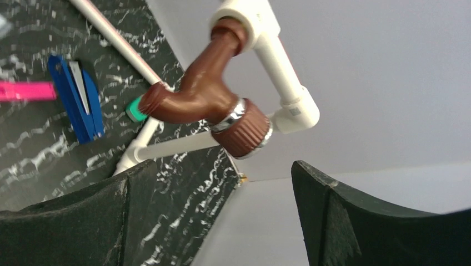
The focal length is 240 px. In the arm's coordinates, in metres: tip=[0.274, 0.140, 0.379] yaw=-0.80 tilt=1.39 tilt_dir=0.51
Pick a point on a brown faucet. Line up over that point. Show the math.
Brown faucet: pixel (203, 94)
Going straight down, the gripper lands at: (18, 202)
Gap right in the picture ≈ -0.025 m, ignoring height (the point only appears right of the landing spot because of the viewpoint)
Gap up in the picture ≈ 0.036 m
Picture right, in the arm's axes = (cos(yaw), sin(yaw)) = (cos(-0.80), sin(-0.80)) = (0.697, -0.717)
Picture up, in the arm's axes = (-sin(yaw), cos(yaw)) = (0.717, 0.697)
Move = gap right × picture right + gap up × picture up = -0.025 × (0.697, -0.717) + 0.036 × (0.717, 0.697) = (0.008, 0.043) m
Goal = tip + move = (0.274, 0.140) + (0.008, 0.043) = (0.282, 0.183) m
Length of the move = √(0.008² + 0.043²) = 0.044 m
Lined up to begin with (within 0.02 m)? 0.044 ≥ 0.02, so no
